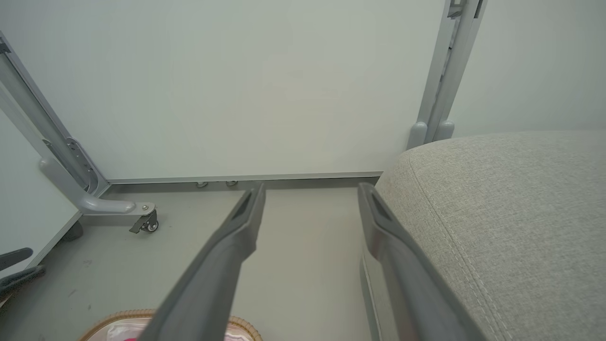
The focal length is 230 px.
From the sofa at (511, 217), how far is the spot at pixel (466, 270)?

~6.8cm

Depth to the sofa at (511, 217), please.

~20.9cm

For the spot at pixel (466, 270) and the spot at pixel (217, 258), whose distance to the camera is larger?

The spot at pixel (466, 270)

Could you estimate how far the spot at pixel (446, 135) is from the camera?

~59.7cm

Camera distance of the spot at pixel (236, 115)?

~58.6cm

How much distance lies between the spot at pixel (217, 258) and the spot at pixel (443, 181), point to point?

~27.6cm

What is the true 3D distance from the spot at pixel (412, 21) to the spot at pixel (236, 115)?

~44.1cm

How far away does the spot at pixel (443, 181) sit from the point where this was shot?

~26.9cm

